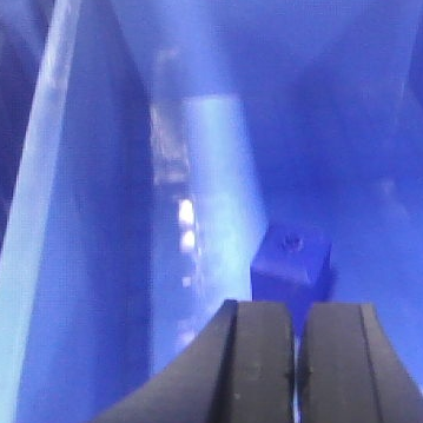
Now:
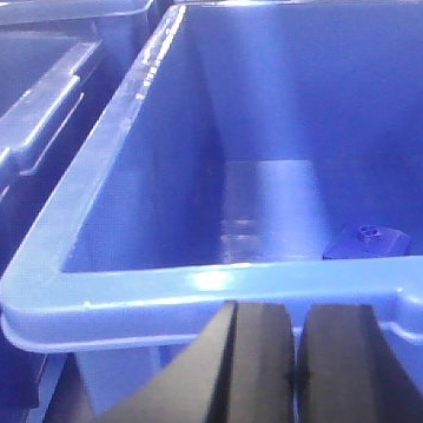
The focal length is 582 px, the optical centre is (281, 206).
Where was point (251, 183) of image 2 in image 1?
[179, 131]
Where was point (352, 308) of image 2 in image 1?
on the gripper
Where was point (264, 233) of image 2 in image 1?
[196, 199]
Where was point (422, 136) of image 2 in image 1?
[349, 68]
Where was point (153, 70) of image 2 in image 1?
[62, 93]
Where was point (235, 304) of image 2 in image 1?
on the gripper
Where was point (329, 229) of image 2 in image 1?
[259, 188]
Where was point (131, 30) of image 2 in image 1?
[29, 2]
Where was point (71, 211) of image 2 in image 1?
[5, 360]
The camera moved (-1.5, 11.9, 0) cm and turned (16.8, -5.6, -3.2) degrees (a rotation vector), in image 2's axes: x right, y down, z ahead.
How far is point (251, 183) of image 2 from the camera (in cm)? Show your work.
Match in image 1: (179, 131)
Lens distortion: small
Corrected for the turn = (179, 131) rotated by (-16.8, 5.6, 3.2) degrees = (236, 299)
Parallax in y = 299 - 183 = 116 px
Pixels from centre = 299 - 206 = 93 px
Depth = (focal length × move down - pixels from centre × move ahead) / parallax = (582 × 11.9 - 93 × 0) / 116 = (6925.8 - 0) / 116 = 6925.8 / 116 = 59.7 cm
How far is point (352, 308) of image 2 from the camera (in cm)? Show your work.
Match in image 1: it moves with the camera, so can't triangulate
Estimated depth ≈ 11.5 cm
